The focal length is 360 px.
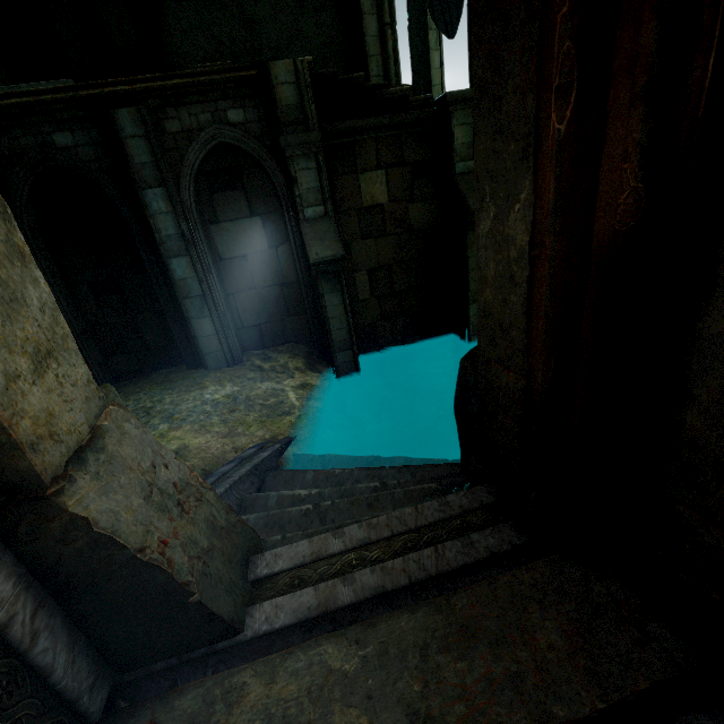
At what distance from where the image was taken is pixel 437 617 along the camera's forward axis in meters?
1.79

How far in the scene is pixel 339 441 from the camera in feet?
21.6

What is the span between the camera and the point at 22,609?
1.38 m

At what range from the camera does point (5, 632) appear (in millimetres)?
1316

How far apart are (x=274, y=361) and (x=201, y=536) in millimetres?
6890

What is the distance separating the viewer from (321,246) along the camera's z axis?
277 inches

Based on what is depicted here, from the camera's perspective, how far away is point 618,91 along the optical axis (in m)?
1.19

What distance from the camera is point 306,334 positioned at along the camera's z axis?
9.09 meters

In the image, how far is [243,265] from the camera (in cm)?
814

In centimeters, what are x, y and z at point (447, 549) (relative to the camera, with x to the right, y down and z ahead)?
(50, 110, 212)

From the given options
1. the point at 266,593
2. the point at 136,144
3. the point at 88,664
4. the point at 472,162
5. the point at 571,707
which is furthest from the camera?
the point at 472,162

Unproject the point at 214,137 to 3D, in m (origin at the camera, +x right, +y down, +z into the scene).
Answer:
(-2.75, -4.19, 6.75)

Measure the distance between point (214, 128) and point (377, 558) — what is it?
759 cm

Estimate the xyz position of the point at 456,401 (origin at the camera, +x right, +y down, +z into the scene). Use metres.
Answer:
(1.04, 0.43, 4.00)

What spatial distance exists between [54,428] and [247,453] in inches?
174

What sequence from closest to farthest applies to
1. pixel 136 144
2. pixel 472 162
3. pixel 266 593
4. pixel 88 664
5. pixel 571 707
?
pixel 571 707 < pixel 88 664 < pixel 266 593 < pixel 136 144 < pixel 472 162

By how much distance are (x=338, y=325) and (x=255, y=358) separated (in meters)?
2.31

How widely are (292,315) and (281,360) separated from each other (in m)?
1.14

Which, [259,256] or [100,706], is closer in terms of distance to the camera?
[100,706]

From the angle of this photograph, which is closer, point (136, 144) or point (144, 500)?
point (144, 500)

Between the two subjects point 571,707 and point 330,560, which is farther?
point 330,560

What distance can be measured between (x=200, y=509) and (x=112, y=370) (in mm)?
7951

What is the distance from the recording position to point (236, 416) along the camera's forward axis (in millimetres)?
6766
